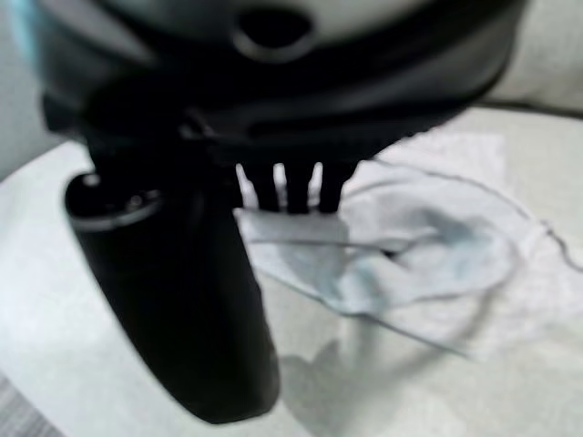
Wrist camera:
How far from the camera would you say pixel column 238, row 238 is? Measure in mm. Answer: about 67 millimeters
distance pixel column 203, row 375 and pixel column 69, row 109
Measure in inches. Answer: about 2.5 inches
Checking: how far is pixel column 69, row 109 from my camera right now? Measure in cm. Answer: about 4.8 centimeters
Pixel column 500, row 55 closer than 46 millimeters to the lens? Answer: no
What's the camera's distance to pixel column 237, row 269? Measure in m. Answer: about 0.067 meters
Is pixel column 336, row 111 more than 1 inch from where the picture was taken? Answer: yes
